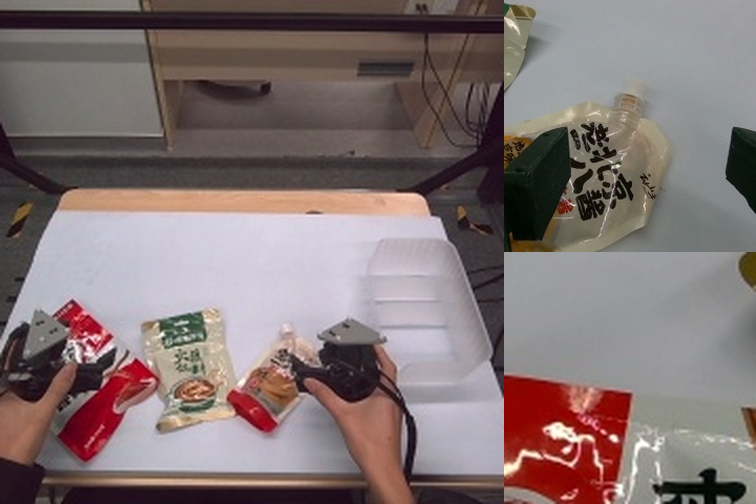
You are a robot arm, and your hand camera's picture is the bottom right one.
### What distance separates pixel column 665, row 475 from the camera? Report lengths in inches. Return JSON.
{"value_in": 6.3}

### Can you tell how far pixel column 604, row 391 is from the camera? Report lengths in inches. Return JSON.
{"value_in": 6.9}

### Distance, pixel column 712, row 473 to pixel column 525, row 495? Report lengths in inches. Return JSON.
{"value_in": 2.2}

